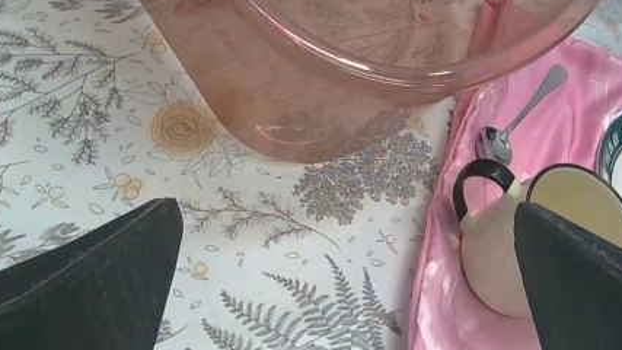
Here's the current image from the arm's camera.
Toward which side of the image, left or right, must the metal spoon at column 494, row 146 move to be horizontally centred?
left

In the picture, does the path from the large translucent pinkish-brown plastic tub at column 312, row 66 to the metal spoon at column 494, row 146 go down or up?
down

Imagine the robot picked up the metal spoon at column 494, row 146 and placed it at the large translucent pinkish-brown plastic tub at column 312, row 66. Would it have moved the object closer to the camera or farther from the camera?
closer

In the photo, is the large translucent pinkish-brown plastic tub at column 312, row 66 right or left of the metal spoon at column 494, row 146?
left

